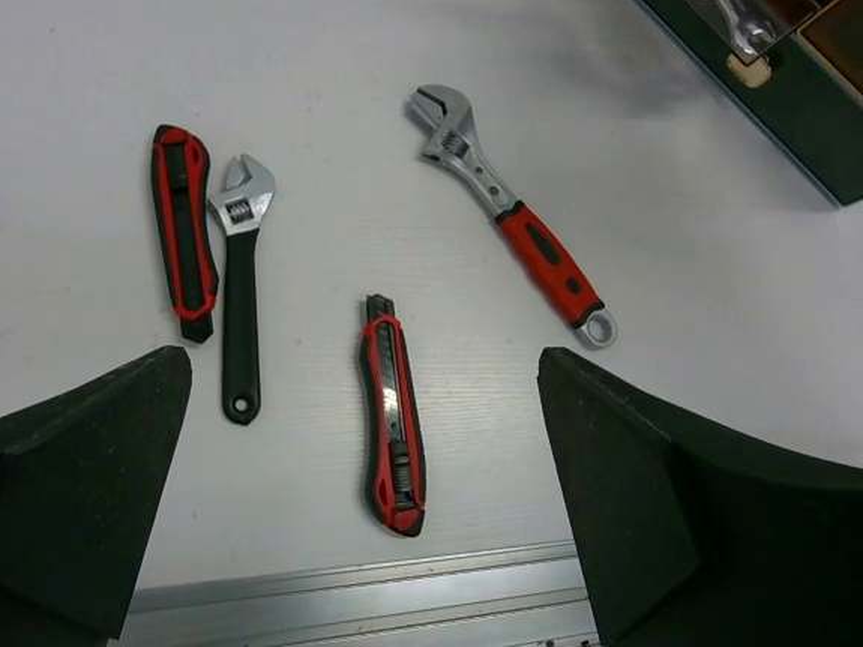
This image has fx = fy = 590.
Query: If a visual-servo error is the red-handled adjustable wrench at pixel 511,212's pixel position minus the black-handled adjustable wrench at pixel 240,279's, does the x part of that error point right or left? Answer in JSON.
Result: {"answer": "right"}
Query: With only leftward moves allowed in the camera's view, which of the black-handled adjustable wrench at pixel 240,279 or the red-handled adjustable wrench at pixel 511,212 should be moved to close the gap between them? Answer in JSON.
Result: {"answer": "the red-handled adjustable wrench"}
